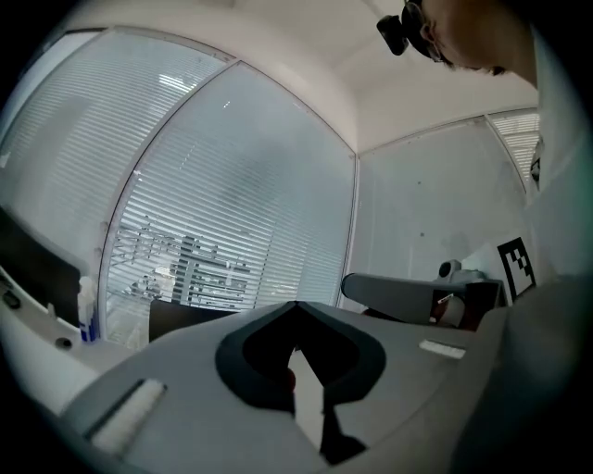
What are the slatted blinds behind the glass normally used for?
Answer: They are used to block light and give privacy.
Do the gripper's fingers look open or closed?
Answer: Closed at the tips
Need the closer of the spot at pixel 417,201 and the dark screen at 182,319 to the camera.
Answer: dark screen at 182,319
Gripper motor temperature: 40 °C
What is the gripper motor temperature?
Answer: 40 °C
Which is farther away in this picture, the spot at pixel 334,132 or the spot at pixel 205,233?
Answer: spot at pixel 334,132
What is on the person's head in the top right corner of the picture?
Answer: It is a dark head-mounted device that looks like a headset or camera.
